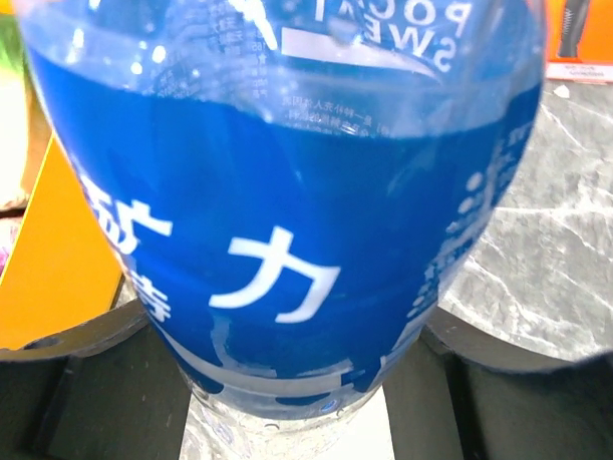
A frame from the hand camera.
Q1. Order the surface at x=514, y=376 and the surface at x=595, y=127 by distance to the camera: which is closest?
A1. the surface at x=514, y=376

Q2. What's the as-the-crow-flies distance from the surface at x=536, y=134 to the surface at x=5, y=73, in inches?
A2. 15.3 in

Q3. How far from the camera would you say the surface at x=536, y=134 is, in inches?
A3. 10.7 in

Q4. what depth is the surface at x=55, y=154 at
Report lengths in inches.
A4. 10.8 in

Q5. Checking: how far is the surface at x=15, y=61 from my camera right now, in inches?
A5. 11.8 in

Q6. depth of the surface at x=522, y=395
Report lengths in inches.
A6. 1.9 in

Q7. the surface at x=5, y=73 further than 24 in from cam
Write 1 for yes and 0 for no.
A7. 0

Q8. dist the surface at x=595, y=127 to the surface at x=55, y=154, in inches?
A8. 14.6 in

